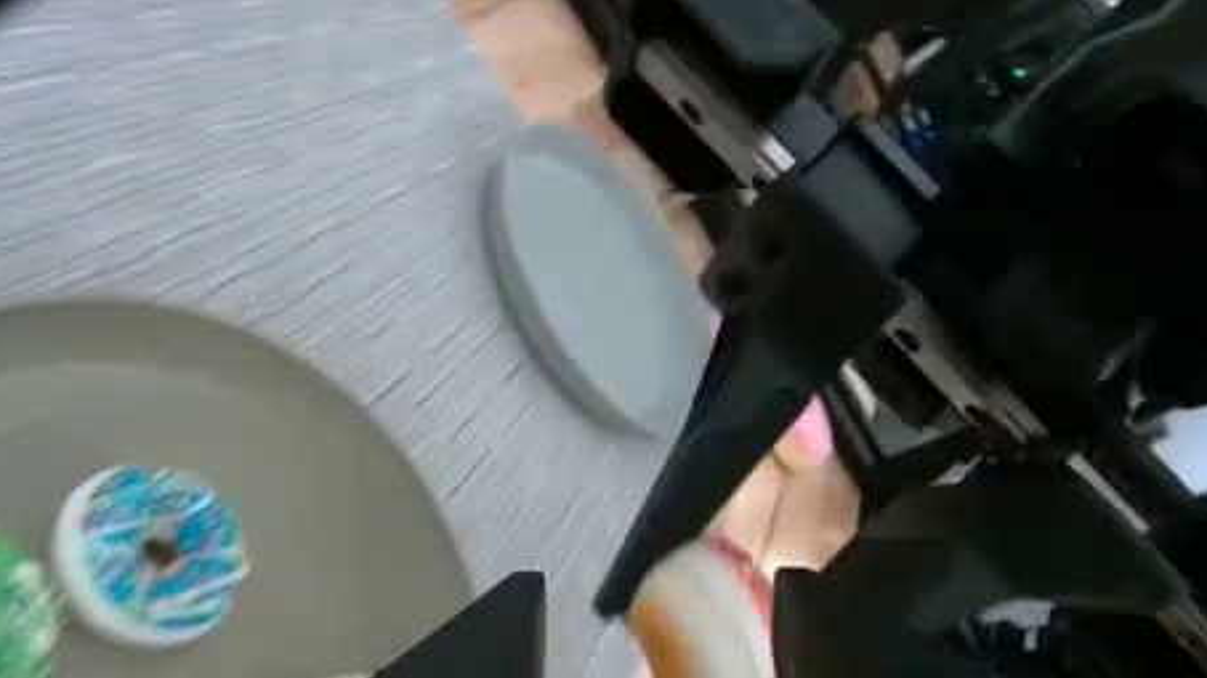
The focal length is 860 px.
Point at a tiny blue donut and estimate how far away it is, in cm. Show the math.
Pixel: (147, 549)
Edges: (54, 557), (245, 557)
Span in the image = 245 - 54 = 191 px
Real span ~ 4.8 cm
Depth = focal length * real span / span in the image = 860 * 4.8 / 191 = 21.6 cm
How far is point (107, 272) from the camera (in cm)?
26.7
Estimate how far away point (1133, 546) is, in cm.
14.2
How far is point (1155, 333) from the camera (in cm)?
14.2
